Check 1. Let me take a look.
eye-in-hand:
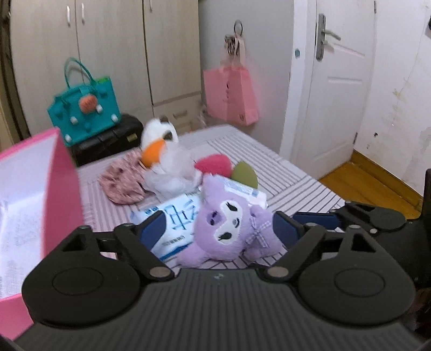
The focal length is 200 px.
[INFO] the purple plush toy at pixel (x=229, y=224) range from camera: 20.0 centimeters
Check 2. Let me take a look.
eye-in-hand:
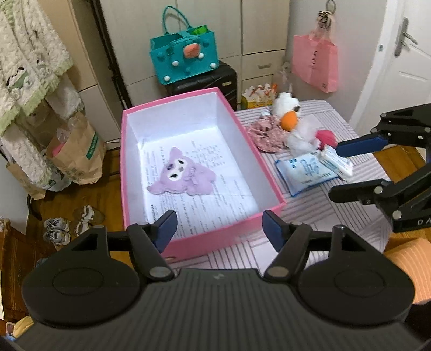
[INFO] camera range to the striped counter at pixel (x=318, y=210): 34.4 centimeters
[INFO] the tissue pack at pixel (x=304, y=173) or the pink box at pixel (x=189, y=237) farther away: the tissue pack
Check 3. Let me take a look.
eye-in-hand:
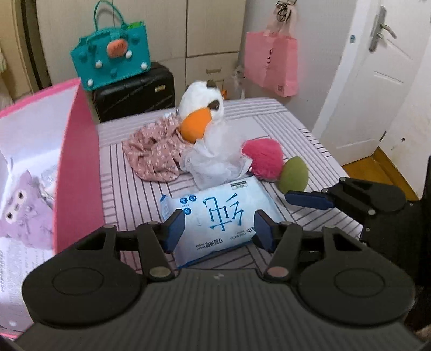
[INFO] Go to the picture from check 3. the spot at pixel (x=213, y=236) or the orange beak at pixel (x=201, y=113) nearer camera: the spot at pixel (x=213, y=236)
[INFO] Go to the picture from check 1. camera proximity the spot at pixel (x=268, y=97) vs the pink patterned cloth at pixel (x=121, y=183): the pink patterned cloth at pixel (x=121, y=183)
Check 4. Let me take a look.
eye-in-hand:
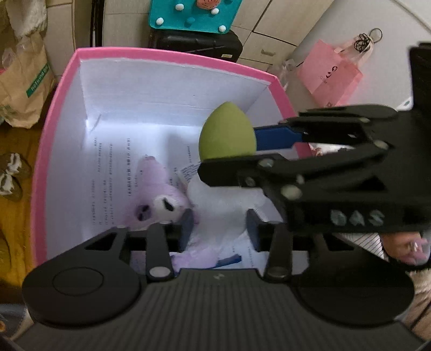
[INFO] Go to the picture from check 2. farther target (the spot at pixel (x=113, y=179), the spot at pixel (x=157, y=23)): the spot at pixel (x=113, y=179)
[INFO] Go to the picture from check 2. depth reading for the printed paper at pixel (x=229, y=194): 37.1 centimeters
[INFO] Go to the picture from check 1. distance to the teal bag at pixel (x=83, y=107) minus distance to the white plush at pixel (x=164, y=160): 37.0 centimeters
